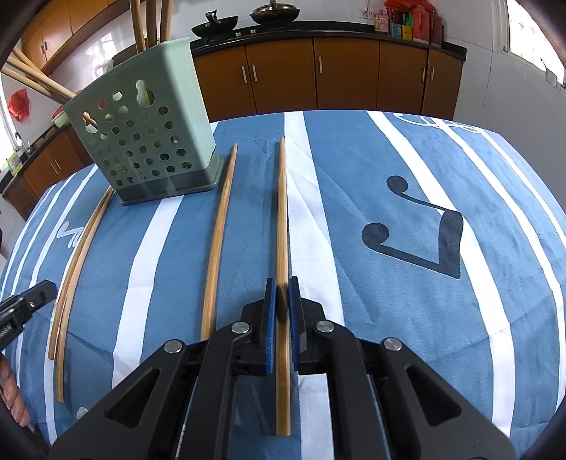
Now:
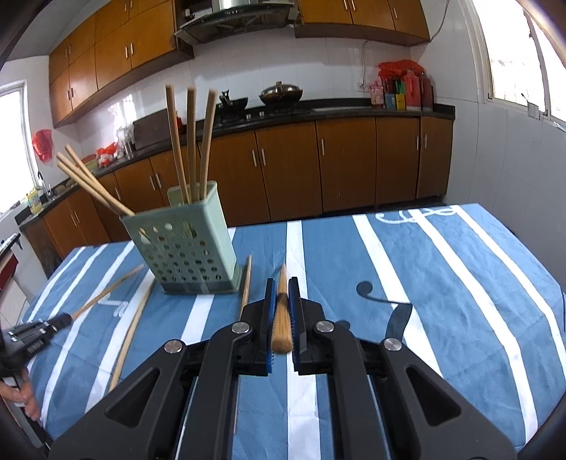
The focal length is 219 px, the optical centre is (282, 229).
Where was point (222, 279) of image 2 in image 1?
[192, 168]
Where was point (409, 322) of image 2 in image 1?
[463, 236]
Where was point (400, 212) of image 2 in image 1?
[421, 117]
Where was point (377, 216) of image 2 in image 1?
[395, 114]
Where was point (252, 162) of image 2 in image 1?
[241, 78]
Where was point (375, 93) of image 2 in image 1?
[379, 21]
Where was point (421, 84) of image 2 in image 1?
[431, 20]
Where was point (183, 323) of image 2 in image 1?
[141, 236]
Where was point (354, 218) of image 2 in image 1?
[368, 112]
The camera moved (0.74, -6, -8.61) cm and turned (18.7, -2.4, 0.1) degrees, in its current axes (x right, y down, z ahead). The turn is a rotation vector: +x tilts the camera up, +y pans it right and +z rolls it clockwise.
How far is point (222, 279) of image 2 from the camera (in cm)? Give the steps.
Match in image 1: (192, 168)
Lens distortion: too large to triangulate
Depth by eye ≈ 28.0 cm
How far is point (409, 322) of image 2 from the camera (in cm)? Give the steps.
Match in image 1: (463, 236)
Lens distortion: too large to triangulate
Depth by eye ≈ 20.6 cm
